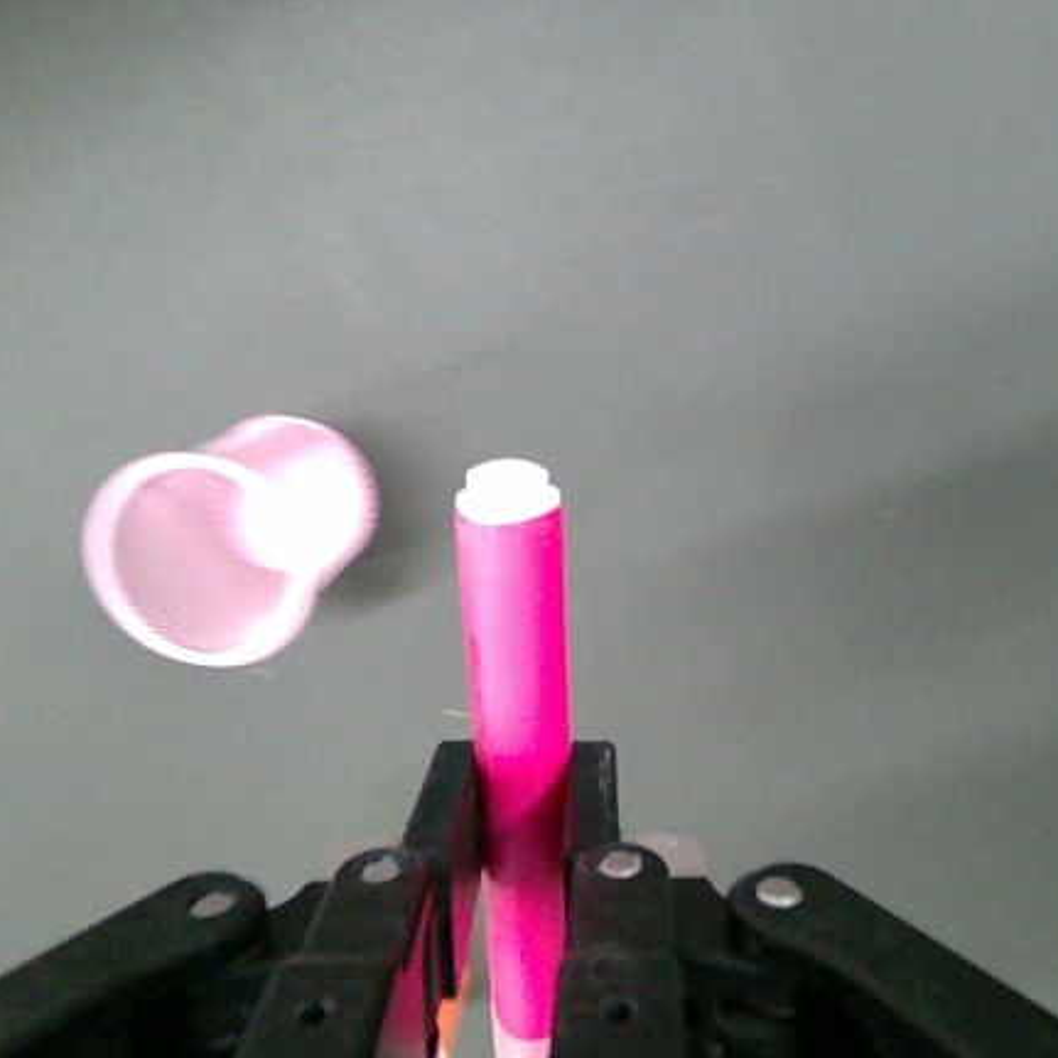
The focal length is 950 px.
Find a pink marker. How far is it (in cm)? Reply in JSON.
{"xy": [511, 629], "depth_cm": 12.6}
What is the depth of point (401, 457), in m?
0.46
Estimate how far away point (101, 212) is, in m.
0.44
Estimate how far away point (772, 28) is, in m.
0.40
